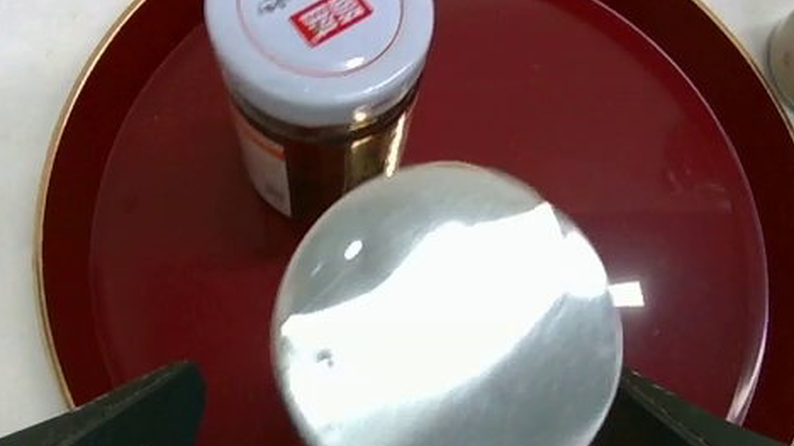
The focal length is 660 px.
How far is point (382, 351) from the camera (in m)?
0.10
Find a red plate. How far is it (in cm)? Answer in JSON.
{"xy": [582, 75], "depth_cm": 29.6}
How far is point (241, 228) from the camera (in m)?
0.26
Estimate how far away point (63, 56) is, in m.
0.27
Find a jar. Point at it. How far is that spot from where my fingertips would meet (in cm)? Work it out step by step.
Where the fingertips would meet: at (392, 378), depth ≈ 14.9 cm
Jar: at (318, 2), depth ≈ 17.7 cm
Forward = object depth - fingertip depth = 17.7 - 14.9 = 2.8 cm
Right of the fingertips ≈ -2.1 cm
Down from the fingertips ≈ -9.8 cm
Straight-line distance = sqrt(forward^2 + right^2 + down^2) = sqrt(2.8^2 + (-2.1)^2 + (-9.8)^2) = 10.4 cm
